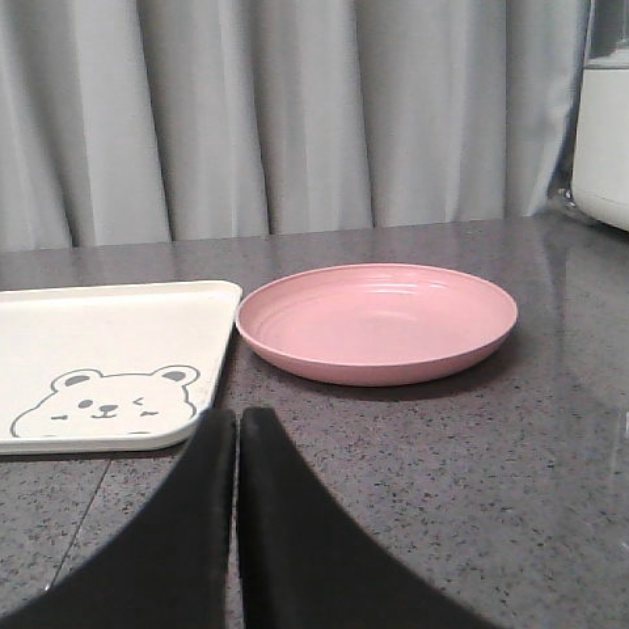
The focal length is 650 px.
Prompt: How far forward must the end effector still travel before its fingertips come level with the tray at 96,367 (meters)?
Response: Still 0.324 m.

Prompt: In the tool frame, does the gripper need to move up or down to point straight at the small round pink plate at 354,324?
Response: In the tool frame, the vertical direction toward the small round pink plate at 354,324 is down.

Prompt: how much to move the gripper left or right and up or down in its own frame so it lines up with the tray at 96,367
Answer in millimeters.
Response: To line the gripper up with the tray at 96,367 in its own frame, it should move 101 mm to the left and 150 mm down.

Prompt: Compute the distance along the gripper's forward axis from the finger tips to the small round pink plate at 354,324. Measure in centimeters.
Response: Estimated 35.8 cm.

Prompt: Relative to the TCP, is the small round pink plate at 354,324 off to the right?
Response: yes

